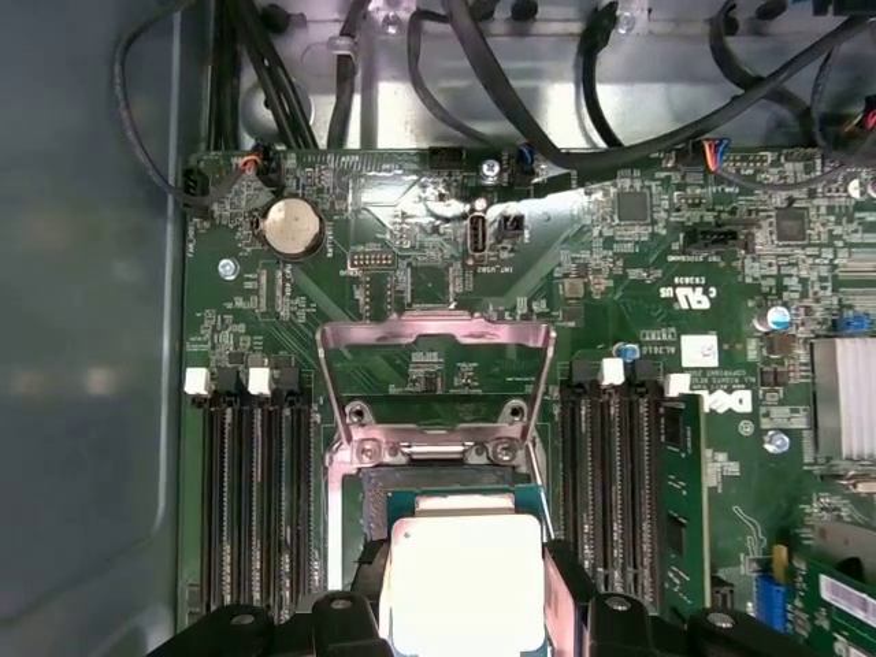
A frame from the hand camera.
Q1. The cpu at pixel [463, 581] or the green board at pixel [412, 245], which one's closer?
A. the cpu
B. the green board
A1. A. the cpu

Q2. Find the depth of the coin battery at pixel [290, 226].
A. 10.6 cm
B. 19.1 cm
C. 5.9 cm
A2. B. 19.1 cm

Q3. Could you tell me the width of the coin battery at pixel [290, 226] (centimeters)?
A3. 2.3 cm

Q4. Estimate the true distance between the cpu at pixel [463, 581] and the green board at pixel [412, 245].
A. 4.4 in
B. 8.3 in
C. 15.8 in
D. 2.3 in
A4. A. 4.4 in

